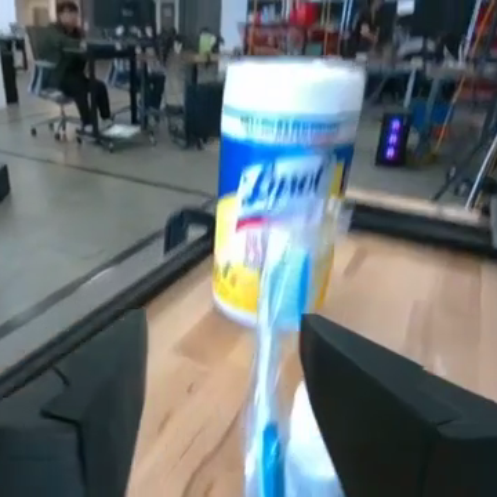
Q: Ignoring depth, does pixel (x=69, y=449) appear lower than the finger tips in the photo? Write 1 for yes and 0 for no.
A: 1.
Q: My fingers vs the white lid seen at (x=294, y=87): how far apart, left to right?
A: That's 2.6in right.
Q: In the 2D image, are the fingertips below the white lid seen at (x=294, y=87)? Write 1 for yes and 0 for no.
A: 1.
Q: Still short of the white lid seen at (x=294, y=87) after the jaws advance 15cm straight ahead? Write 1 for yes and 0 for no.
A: 1
